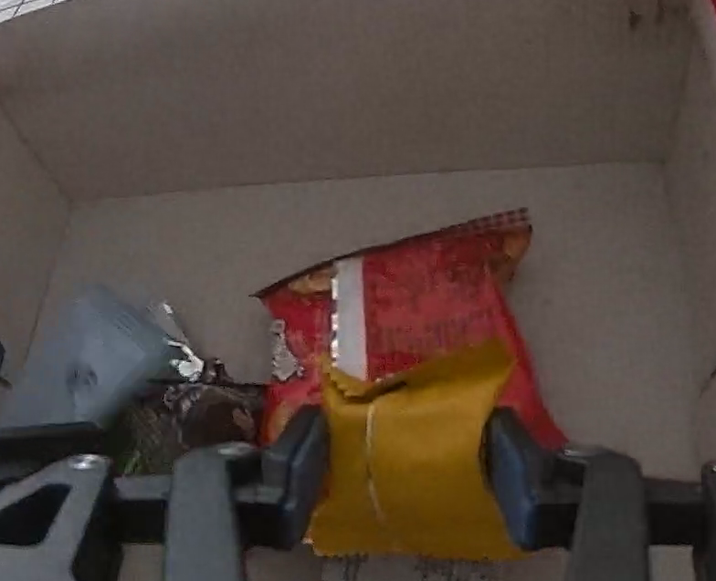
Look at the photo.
depth at pixel (343, 267) (m): 0.22
depth at pixel (399, 486) (m): 0.13
depth at pixel (693, 201) (m): 0.21
depth at pixel (68, 245) (m): 0.31
